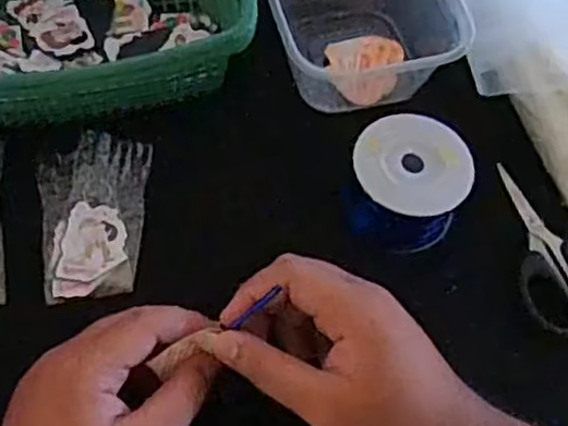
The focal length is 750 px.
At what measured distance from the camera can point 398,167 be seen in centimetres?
43.0

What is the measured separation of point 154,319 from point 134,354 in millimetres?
20

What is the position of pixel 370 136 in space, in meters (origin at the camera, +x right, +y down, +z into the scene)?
(0.050, -0.044, 0.438)

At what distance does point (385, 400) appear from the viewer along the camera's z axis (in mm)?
352

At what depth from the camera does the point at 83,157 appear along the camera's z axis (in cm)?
46.1

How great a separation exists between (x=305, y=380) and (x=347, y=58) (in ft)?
0.800

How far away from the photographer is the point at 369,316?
0.355 metres

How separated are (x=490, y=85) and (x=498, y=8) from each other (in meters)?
0.050

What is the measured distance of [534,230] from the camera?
47.2 centimetres

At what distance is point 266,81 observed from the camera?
1.643ft

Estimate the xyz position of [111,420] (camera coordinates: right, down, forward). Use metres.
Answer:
(-0.079, 0.095, 0.342)

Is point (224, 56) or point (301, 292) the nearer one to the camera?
point (301, 292)

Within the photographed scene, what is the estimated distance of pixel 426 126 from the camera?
0.446 m

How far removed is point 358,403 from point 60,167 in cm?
23.4

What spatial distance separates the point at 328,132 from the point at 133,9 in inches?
6.39

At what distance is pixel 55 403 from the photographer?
1.087 feet

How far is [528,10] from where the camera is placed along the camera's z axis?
0.488 m

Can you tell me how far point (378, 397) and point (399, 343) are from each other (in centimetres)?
2.6

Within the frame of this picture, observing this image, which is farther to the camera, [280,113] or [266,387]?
[280,113]

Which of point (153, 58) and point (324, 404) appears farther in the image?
point (153, 58)

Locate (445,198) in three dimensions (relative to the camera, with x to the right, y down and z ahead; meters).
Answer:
(0.088, -0.008, 0.419)
